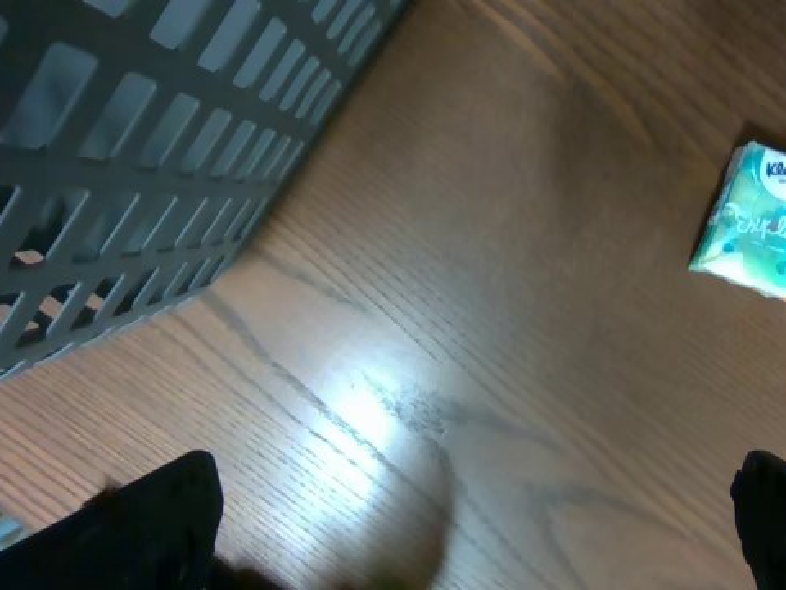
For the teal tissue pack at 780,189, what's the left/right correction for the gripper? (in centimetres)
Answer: right: 16.5 cm
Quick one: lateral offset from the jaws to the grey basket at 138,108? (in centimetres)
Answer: left: 9.5 cm
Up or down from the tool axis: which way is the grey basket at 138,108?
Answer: up
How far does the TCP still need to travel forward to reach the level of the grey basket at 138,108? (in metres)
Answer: 0.089 m
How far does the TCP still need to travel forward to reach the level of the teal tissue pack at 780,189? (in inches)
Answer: 8.2 in
